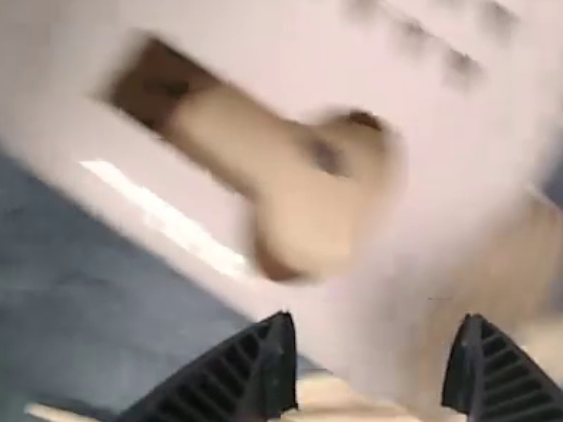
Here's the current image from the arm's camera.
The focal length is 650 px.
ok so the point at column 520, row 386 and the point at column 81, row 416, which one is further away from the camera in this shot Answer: Seen from the camera, of the point at column 520, row 386 and the point at column 81, row 416 the further one is the point at column 81, row 416.
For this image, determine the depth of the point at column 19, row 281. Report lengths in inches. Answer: The depth of the point at column 19, row 281 is 9.7 inches.
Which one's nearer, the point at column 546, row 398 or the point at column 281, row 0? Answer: Weighing the point at column 546, row 398 against the point at column 281, row 0 for camera distance, the nearer is the point at column 546, row 398.
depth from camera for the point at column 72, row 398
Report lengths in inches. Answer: Along the camera's viewing axis, the point at column 72, row 398 is 9.5 inches out.
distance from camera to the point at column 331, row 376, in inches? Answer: Relative to the camera, the point at column 331, row 376 sits at a depth of 9.4 inches.
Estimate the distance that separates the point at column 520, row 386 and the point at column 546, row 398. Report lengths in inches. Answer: The distance of the point at column 520, row 386 from the point at column 546, row 398 is about 0.2 inches.
